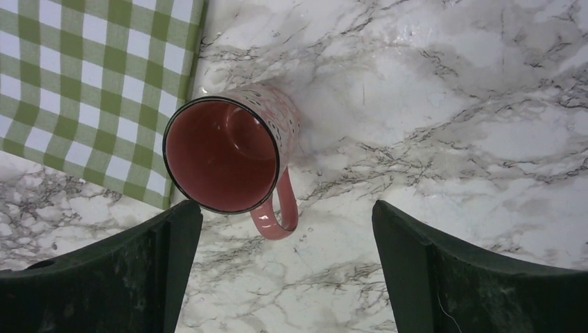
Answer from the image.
Q1. Work out how far left or right the cloth near x=98, y=55 is from the claw. Answer in a sentence.
A1. My estimate is 20.5 centimetres left.

Q2. Tell me whether the jaws would still fall short of the cloth near x=98, y=55 once pushed 30 centimetres along their axis. Reply YES or NO.
A2. NO

